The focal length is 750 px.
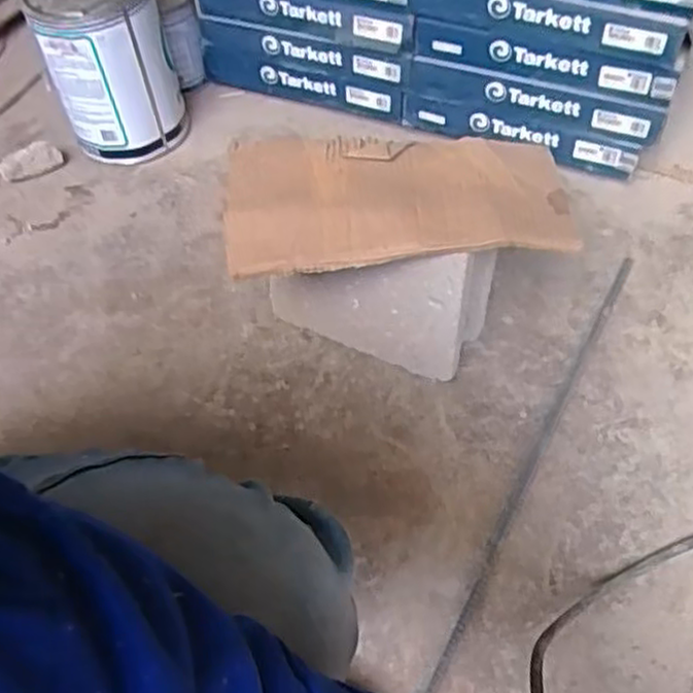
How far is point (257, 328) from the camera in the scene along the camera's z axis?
89.2cm

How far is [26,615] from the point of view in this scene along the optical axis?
0.447 feet

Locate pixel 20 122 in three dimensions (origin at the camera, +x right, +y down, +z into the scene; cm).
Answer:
(-51.2, -34.5, 122.4)

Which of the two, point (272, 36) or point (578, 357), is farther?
point (272, 36)

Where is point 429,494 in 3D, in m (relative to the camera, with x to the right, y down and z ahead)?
(0.084, 0.152, 0.739)

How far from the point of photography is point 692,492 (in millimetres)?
727

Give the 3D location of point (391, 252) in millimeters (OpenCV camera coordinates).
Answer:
(41, -81, 689)

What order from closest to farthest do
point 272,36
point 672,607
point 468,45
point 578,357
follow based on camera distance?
point 672,607 < point 578,357 < point 468,45 < point 272,36

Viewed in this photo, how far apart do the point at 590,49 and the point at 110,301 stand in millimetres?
642

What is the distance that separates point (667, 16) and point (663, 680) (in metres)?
0.693

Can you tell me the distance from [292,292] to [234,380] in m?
0.118

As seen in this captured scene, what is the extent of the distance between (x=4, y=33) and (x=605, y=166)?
1003 millimetres

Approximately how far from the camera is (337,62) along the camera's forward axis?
42.62 inches

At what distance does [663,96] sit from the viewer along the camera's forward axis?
3.011ft

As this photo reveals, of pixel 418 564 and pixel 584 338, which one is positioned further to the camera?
pixel 584 338

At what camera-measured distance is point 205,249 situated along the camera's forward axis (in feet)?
3.272

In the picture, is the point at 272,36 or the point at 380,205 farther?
the point at 272,36

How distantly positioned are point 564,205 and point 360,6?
0.460 meters

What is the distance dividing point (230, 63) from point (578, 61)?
51.2 centimetres

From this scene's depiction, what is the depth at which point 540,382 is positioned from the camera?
0.818 meters

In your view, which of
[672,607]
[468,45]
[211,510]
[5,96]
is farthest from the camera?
[5,96]

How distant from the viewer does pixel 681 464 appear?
29.46 inches

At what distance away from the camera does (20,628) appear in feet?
0.440
